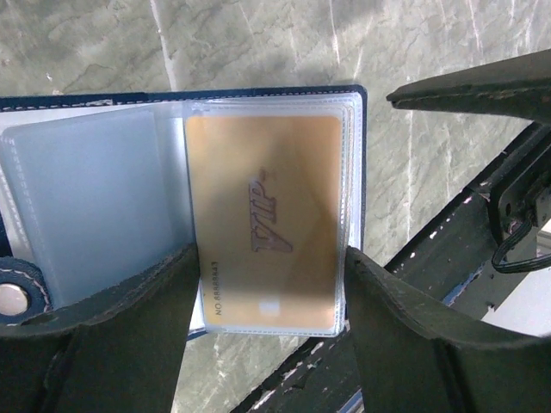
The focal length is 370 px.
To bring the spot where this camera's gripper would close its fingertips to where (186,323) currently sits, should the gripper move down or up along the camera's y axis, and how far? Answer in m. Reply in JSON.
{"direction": "down", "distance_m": 0.022}

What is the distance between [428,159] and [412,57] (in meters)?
0.06

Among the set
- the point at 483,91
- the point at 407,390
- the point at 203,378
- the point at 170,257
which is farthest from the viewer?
the point at 203,378

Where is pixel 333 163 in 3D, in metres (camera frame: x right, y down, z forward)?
(0.020, -0.015, 0.130)

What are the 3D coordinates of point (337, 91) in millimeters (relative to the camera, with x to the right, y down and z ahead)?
(28, -52, 168)

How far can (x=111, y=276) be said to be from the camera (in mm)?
120

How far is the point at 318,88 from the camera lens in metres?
0.17

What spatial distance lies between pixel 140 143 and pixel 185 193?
0.084 ft

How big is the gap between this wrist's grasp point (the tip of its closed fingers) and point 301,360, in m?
0.09

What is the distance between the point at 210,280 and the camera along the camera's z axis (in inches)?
5.86

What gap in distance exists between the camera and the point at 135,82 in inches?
5.11

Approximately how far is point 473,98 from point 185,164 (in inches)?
3.74

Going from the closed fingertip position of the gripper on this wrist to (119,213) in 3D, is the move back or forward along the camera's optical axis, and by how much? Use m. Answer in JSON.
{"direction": "back", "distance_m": 0.030}

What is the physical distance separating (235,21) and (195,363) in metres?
0.15

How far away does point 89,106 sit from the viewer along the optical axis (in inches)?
4.59

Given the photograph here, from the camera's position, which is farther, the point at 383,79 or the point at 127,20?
the point at 383,79

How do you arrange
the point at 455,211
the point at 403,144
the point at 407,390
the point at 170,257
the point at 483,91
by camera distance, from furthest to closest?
the point at 455,211, the point at 403,144, the point at 170,257, the point at 483,91, the point at 407,390

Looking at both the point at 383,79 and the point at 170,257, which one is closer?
the point at 170,257

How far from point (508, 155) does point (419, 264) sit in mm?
109

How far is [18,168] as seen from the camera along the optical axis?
3.86 inches

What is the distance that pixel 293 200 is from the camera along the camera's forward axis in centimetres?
13.6

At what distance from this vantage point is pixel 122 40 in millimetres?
125

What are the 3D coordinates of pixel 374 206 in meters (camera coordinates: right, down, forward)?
(0.055, 0.000, 0.206)

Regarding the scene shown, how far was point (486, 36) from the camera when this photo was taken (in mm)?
218

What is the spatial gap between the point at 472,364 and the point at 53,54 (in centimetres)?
13.5

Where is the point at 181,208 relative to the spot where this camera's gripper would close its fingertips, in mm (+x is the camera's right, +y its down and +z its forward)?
(-33, -18, -10)

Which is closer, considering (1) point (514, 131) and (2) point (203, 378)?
(2) point (203, 378)
